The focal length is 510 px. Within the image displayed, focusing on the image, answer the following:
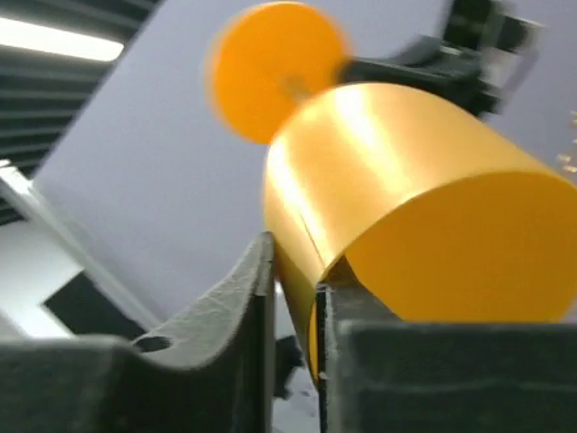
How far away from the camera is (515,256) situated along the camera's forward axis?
16.0 cm

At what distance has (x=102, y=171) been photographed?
941 mm

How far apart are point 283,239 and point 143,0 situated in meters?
3.883

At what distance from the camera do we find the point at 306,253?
0.396 feet

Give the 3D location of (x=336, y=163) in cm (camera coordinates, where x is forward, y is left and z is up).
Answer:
(13.1, -1.2, 1.4)

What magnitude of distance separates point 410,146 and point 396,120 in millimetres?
15

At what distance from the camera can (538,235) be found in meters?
0.151

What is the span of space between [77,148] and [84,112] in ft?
0.218

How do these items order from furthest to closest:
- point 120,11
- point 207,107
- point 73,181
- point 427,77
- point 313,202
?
point 120,11 → point 73,181 → point 207,107 → point 427,77 → point 313,202

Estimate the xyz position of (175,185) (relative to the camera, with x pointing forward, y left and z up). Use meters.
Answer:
(0.908, 0.197, 0.055)

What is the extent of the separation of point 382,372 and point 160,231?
0.934 m

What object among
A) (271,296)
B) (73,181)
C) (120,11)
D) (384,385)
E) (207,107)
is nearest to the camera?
(384,385)

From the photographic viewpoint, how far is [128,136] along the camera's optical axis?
2.978 ft

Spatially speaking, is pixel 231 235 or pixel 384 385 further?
pixel 231 235

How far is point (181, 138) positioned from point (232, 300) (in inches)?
32.14

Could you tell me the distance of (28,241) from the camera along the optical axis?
428.0cm

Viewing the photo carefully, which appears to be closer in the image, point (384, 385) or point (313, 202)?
point (384, 385)

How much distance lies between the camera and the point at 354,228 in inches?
4.35

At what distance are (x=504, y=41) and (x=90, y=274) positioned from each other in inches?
32.99

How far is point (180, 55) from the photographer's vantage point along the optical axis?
0.838 metres

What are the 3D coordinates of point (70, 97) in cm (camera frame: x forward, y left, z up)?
(389.0, 162.5, 89.6)

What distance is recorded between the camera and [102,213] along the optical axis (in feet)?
3.166
